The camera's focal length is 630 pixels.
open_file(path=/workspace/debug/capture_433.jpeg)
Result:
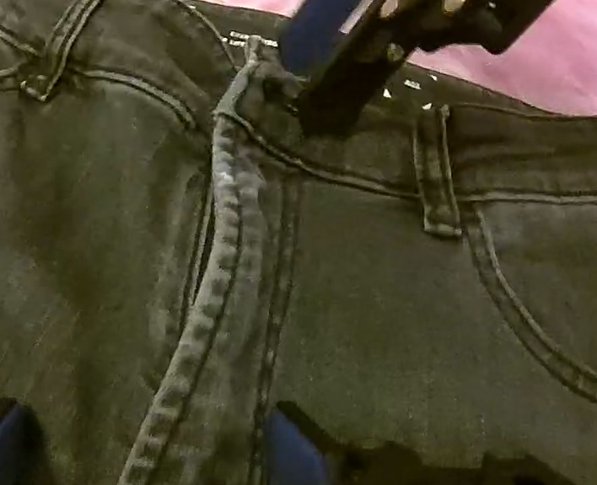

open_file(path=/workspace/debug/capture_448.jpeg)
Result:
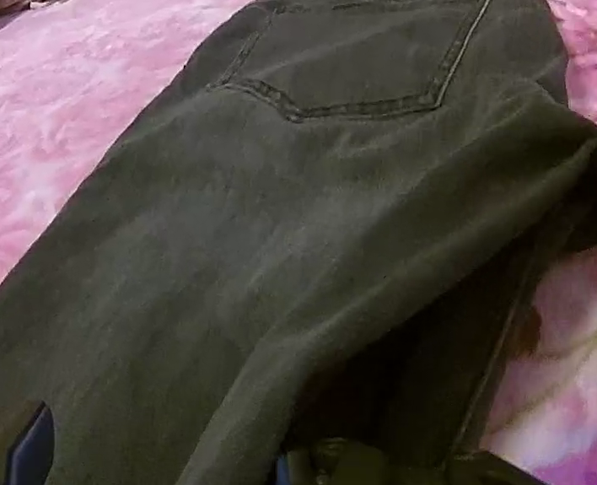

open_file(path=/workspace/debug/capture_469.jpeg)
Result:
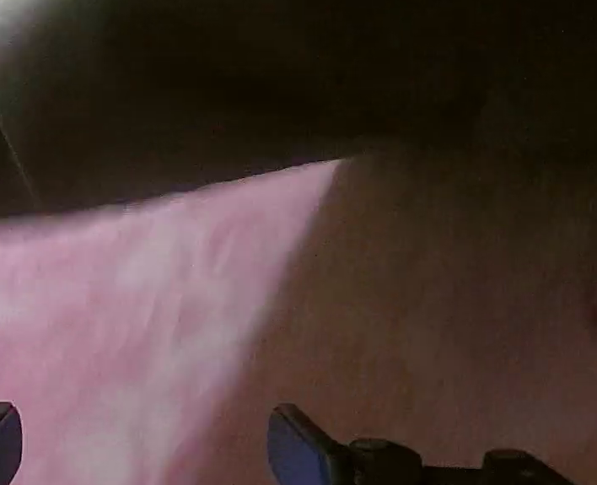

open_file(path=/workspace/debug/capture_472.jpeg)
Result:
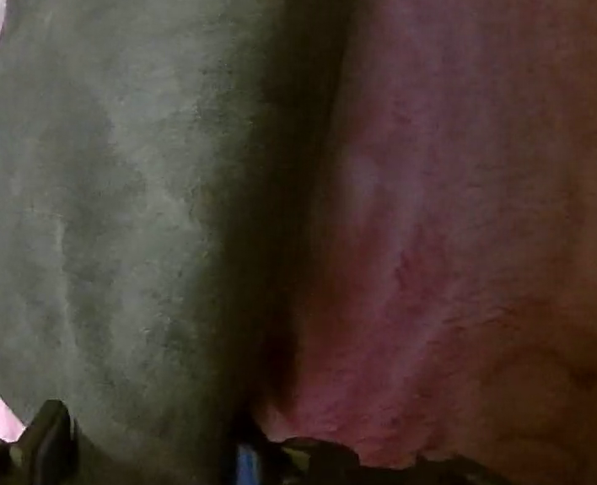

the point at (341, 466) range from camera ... 0.099 m
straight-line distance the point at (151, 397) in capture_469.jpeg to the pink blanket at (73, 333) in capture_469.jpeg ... 0.076 m
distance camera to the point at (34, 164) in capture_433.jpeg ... 0.158 m
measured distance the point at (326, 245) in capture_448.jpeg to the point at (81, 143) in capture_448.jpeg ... 0.264 m
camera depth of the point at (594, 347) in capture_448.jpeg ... 0.197 m
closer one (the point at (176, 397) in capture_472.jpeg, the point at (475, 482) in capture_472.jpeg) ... The point at (475, 482) in capture_472.jpeg
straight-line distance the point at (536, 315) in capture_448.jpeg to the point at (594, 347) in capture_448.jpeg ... 0.025 m
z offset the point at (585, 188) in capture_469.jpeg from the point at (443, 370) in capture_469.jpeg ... 0.048 m
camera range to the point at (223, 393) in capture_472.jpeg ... 0.127 m
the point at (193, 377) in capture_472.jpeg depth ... 0.127 m
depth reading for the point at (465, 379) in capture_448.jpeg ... 0.176 m
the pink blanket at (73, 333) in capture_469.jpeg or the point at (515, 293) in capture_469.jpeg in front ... The point at (515, 293) in capture_469.jpeg
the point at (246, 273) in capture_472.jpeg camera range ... 0.134 m
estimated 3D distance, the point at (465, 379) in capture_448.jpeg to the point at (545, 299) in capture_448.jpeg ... 0.062 m
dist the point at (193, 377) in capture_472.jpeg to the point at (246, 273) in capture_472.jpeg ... 0.024 m
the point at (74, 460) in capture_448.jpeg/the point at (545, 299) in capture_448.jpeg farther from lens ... The point at (545, 299) in capture_448.jpeg
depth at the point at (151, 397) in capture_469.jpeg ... 0.268 m
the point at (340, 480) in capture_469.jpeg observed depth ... 0.100 m
